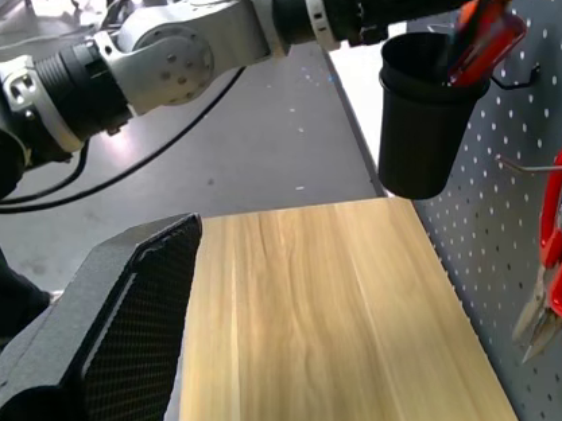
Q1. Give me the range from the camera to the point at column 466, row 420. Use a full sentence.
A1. The range from the camera to the point at column 466, row 420 is 440mm.

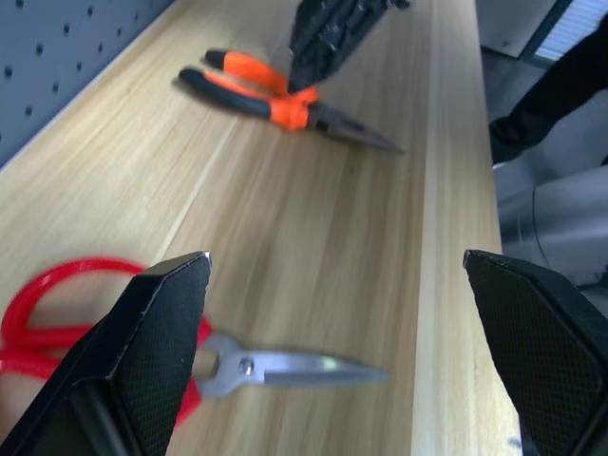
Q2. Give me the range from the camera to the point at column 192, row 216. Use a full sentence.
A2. The range from the camera to the point at column 192, row 216 is 204mm.

